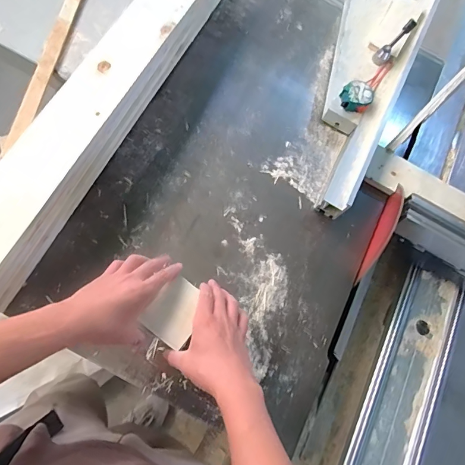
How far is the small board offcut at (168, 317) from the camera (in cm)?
55.3
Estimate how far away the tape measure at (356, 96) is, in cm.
78.9
